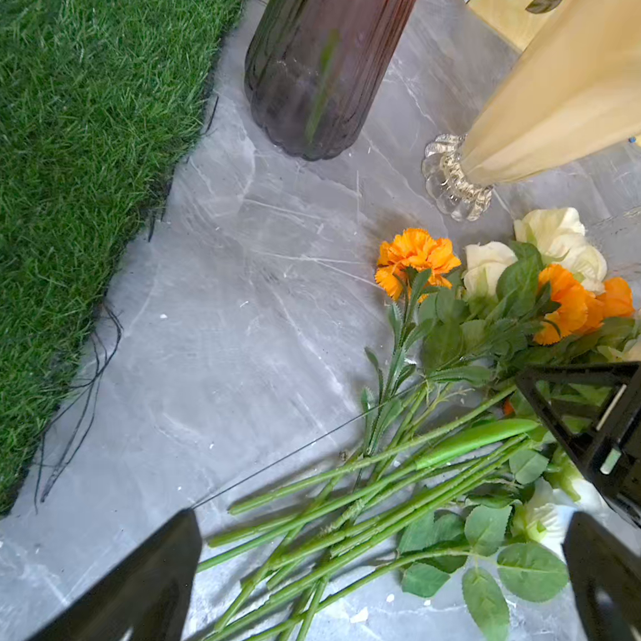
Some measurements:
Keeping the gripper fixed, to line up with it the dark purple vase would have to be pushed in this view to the right.
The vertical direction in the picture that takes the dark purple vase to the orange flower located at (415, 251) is down.
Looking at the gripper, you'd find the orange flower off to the right in this shot.
